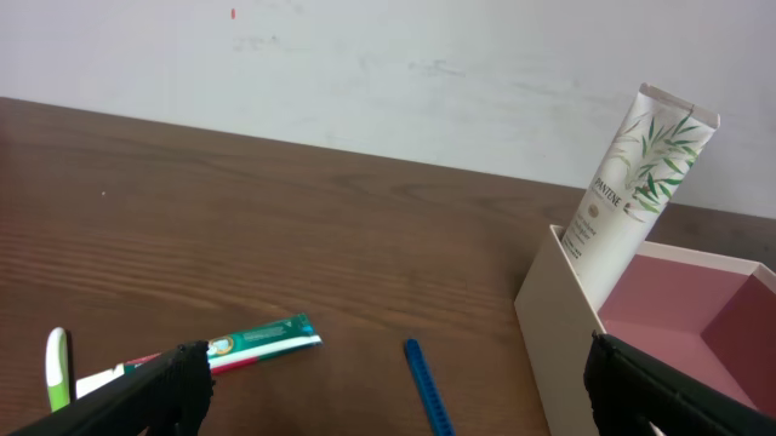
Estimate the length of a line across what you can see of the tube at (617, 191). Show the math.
Physical size ≈ 4.6 cm
Edge pixels: (593, 179), (659, 213)
Apparent size = √((659 - 593)² + (213 - 179)²) = 74 px
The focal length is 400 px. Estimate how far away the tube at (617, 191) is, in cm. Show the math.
Distance from the camera = focal length × physical size / apparent size = 400 × 4.6 / 74 = 24.9 cm
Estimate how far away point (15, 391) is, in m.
0.229
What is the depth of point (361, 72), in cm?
54.2
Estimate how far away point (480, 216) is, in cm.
50.8
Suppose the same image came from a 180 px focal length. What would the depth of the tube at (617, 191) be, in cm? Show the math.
Distance from the camera = focal length × physical size / apparent size = 180 × 4.6 / 74 = 11.2 cm
